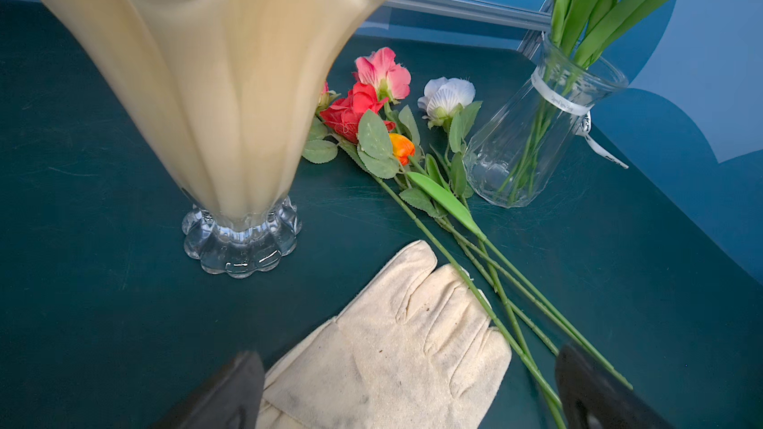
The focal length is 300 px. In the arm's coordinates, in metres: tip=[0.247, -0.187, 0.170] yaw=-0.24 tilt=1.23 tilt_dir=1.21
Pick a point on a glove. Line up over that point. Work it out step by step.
Glove: at (405, 323)
Spot straight below the gripper: (336, 415)
Error right in the picture ≈ 0.048 m
Error up in the picture ≈ 0.060 m
Picture right, in the arm's axes = (cos(yaw), sin(yaw)) = (cos(-0.24), sin(-0.24)) = (0.971, -0.238)
Picture up, in the arm's axes = (-sin(yaw), cos(yaw)) = (0.238, 0.971)
Move = error right × picture right + error up × picture up = 0.048 × (0.971, -0.238) + 0.060 × (0.238, 0.971) = (0.061, 0.047) m
New position = tip + move = (0.247, -0.187) + (0.061, 0.047) = (0.308, -0.140) m
Length of the move = √(0.061² + 0.047²) = 0.077 m
Lined up already (within 0.02 m)? 0.077 ≥ 0.02, so no
